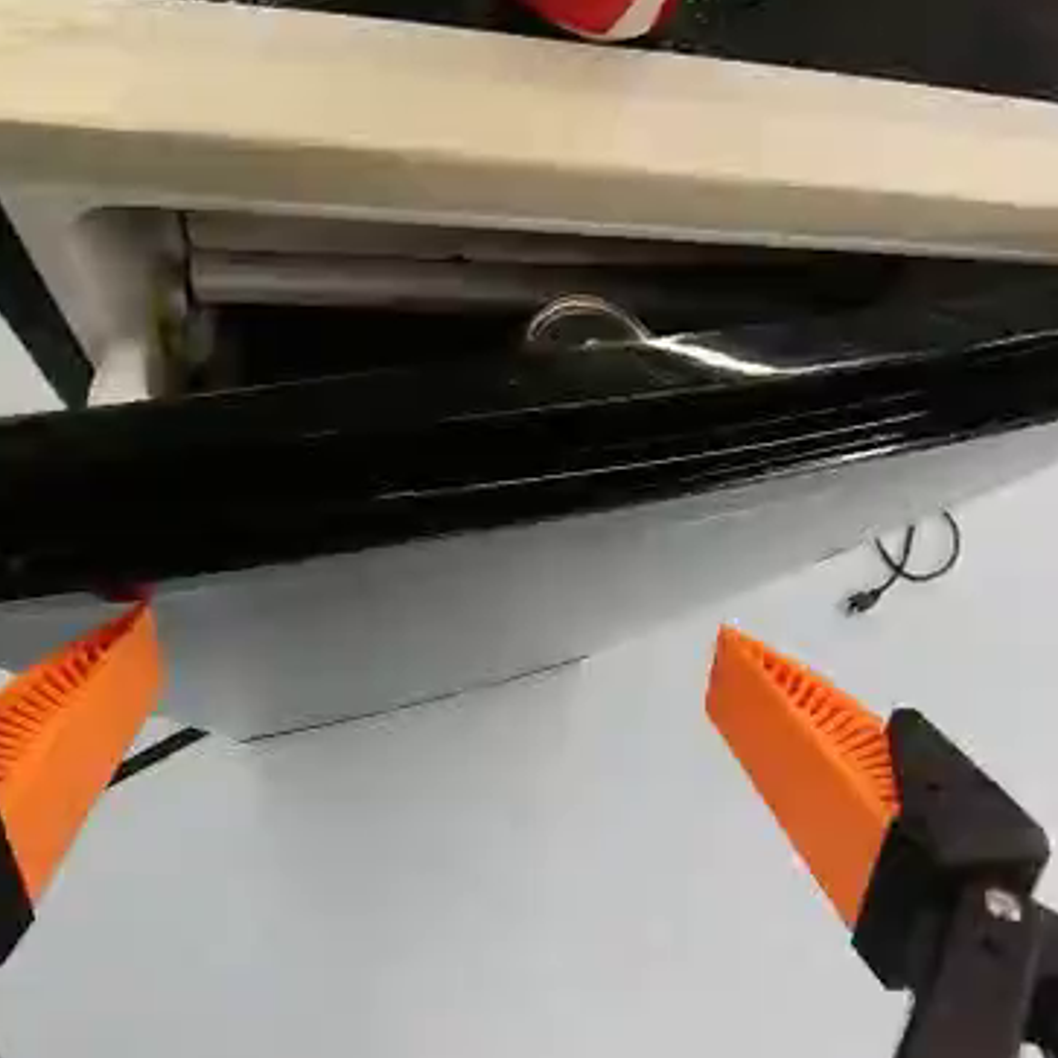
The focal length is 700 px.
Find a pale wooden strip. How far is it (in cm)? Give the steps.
Location: (529, 112)
Opposite edges: (552, 230), (567, 41)
Apparent size = sqrt((567 - 552)^2 + (230 - 41)^2) = 190 px
True size: about 5.9 cm
Depth = focal length * true size / apparent size = 700 * 5.9 / 190 = 21.7 cm
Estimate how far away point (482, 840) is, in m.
0.862
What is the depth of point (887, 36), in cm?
25.3
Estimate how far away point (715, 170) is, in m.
0.209
